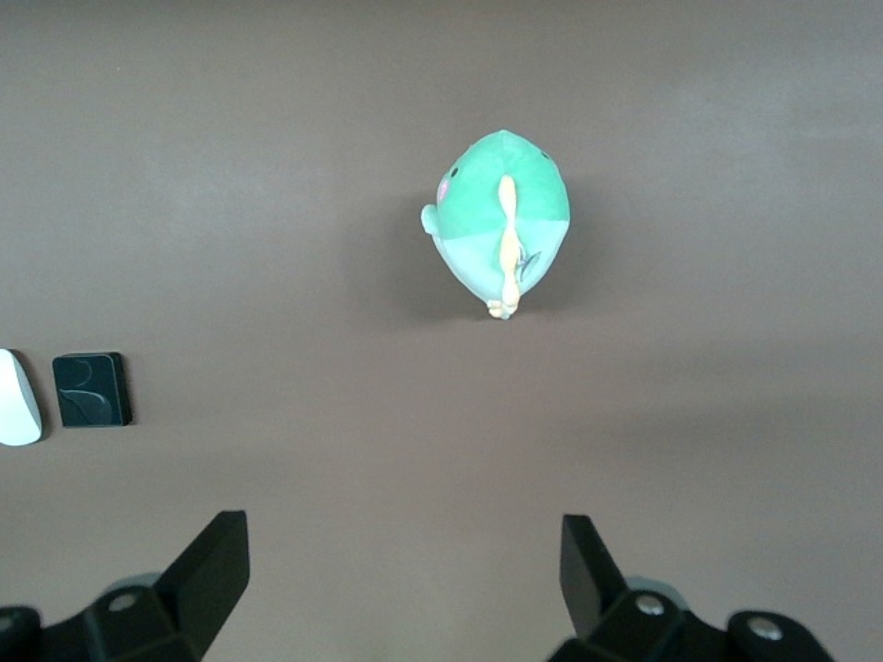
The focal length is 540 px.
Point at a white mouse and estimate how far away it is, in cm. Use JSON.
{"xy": [20, 413], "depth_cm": 59.9}
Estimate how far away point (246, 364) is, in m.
0.595
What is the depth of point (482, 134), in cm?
54.6
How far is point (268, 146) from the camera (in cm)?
55.7
